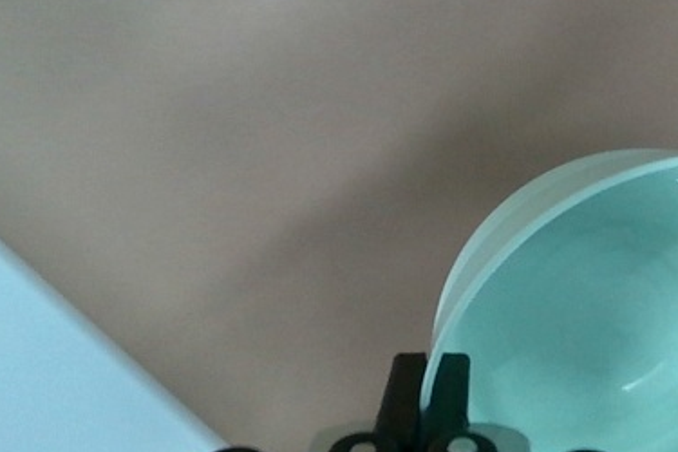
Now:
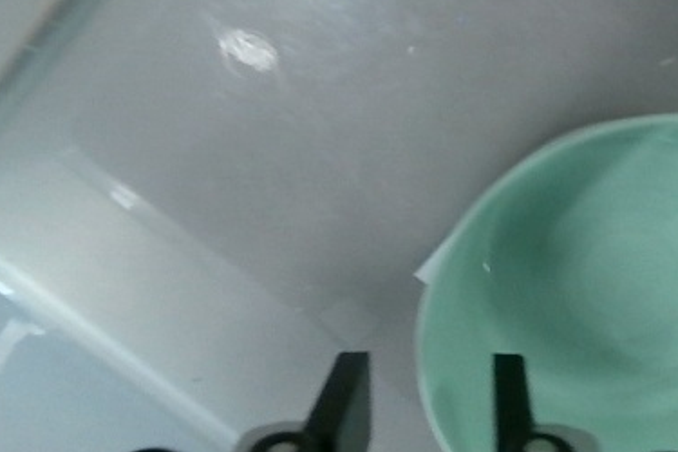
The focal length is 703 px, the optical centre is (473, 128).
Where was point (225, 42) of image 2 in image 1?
out of view
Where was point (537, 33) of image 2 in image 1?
out of view
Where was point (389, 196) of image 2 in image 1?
out of view
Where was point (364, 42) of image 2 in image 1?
out of view
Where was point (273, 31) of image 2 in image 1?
out of view
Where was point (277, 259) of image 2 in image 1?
out of view
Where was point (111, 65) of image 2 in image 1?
out of view
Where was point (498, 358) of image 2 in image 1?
on the gripper
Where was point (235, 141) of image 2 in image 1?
out of view
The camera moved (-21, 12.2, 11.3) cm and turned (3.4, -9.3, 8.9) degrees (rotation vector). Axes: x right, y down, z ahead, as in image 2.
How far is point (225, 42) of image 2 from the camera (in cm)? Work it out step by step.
In image 1: out of view, so can't triangulate
Estimated depth ≈ 19.6 cm
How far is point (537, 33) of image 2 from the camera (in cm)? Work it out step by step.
In image 1: out of view, so can't triangulate
Estimated depth ≈ 19.4 cm
